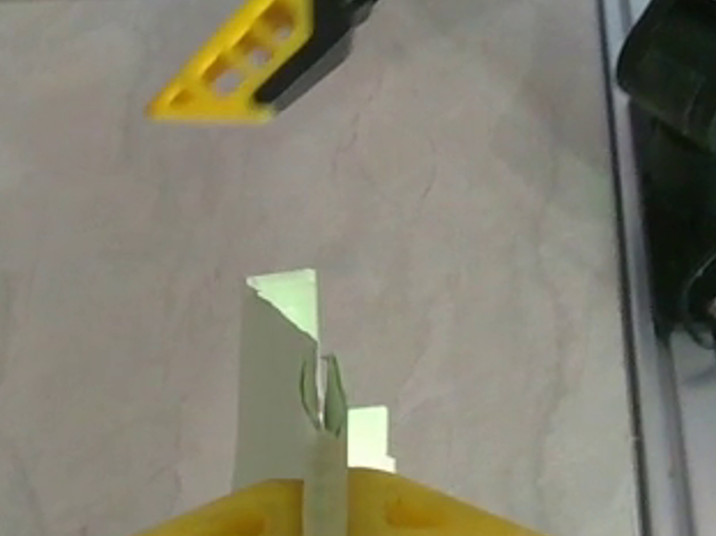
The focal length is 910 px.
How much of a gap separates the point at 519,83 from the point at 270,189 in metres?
0.20

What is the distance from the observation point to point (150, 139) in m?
0.67

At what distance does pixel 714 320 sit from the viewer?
1.650 ft

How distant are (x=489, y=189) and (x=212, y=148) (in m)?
0.20

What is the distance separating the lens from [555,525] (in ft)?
1.50

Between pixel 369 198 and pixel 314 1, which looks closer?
pixel 314 1

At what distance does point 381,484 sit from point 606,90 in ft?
1.96

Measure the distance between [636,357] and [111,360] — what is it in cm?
30.4

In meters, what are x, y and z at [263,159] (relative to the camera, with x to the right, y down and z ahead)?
(-0.067, -0.077, 0.639)

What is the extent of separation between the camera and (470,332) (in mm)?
531

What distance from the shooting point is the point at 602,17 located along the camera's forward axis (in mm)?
693

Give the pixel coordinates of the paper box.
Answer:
(277,373)

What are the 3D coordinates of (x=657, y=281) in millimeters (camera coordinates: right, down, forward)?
(170, 7, 526)

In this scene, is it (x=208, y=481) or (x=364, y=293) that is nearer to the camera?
(x=208, y=481)

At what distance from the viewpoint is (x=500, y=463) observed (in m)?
0.48

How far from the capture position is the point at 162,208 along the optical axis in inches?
24.44

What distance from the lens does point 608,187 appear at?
0.58 m

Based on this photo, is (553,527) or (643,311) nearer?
(553,527)
